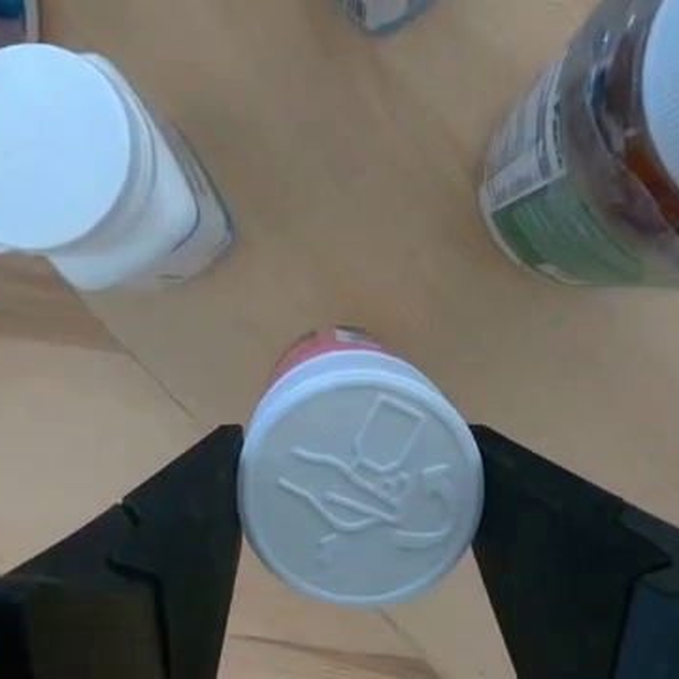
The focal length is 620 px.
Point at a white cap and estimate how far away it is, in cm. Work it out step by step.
Location: (363, 459)
Opposite edges: (361, 370), (361, 604)
Size in pixels = 604 − 370 = 234 px
Physical size ≈ 3.7 cm
Depth = focal length × physical size / size in pixels = 620 × 3.7 / 234 = 9.8 cm
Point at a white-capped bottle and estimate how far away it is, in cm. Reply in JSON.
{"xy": [76, 182], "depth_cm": 11.8}
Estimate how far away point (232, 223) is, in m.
0.20
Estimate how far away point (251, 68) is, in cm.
19.5
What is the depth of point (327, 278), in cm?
19.8
